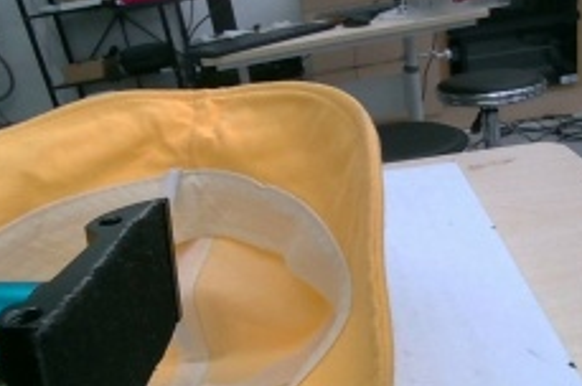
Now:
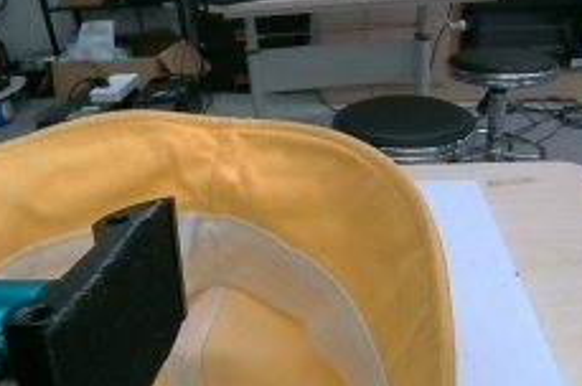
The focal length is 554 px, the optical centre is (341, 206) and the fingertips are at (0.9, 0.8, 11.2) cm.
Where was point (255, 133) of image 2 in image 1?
[226, 98]
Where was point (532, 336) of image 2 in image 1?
[508, 272]
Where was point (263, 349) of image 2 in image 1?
[250, 286]
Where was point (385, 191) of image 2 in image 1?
[334, 114]
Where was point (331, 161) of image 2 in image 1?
[291, 106]
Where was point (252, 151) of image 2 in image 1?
[224, 112]
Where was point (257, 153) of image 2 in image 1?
[229, 113]
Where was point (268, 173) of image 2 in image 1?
[238, 127]
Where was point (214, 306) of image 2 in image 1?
[203, 254]
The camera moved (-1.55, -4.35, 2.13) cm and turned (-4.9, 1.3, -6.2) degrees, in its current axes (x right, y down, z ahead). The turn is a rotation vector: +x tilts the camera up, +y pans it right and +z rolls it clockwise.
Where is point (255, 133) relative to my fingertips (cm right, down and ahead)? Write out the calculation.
Match in image 1: (226, 98)
Lens distortion: small
Without the rotation = (226, 98) rotated by (4.9, -1.3, 6.2) degrees = (225, 34)
Shift in y = 34 - 133 = -99 px
Pixels from centre = 34 - 206 = -172 px
Depth = (focal length * move down - pixels from centre * move ahead) / shift = (554 * (-4.35) - (-172) * 2.13) / (-99) = (-2409.9 - (-366.36)) / (-99) = -2043.54 / (-99) = 20.6 cm
Right of the camera = (x - centre x) * depth / focal length = (255 - 341) * 20.6 / 554 = -3.2 cm
Down from the camera = (y - centre y) * depth / focal length = (133 - 206) * 20.6 / 554 = -2.7 cm
From the fingertips = (right, down, depth) - fingertips = (-3.2, -2.7, 20.6) - (0.9, 0.8, 11.2) = (-4.1, -3.5, 9.4) cm
Would closing now pinch that exact spot? no
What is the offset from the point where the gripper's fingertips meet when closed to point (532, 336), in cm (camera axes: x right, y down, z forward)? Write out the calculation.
Match in image 1: (508, 272)
Lens distortion: small
Without the rotation = (508, 272) rotated by (4.9, -1.3, 6.2) degrees = (488, 241)
Shift in y = 241 - 336 = -95 px
Pixels from centre = 241 - 206 = 35 px
Depth = (focal length * move down - pixels from centre * move ahead) / shift = (554 * (-4.35) - 35 * 2.13) / (-95) = (-2409.9 - 74.55) / (-95) = -2484.45 / (-95) = 26.2 cm
Right of the camera = (x - centre x) * depth / focal length = (532 - 341) * 26.2 / 554 = 9.0 cm
Down from the camera = (y - centre y) * depth / focal length = (336 - 206) * 26.2 / 554 = 6.1 cm
From the fingertips = (right, down, depth) - fingertips = (9.0, 6.1, 26.2) - (0.9, 0.8, 11.2) = (8.1, 5.3, 15.0) cm
Would closing now pinch that exact spot? no
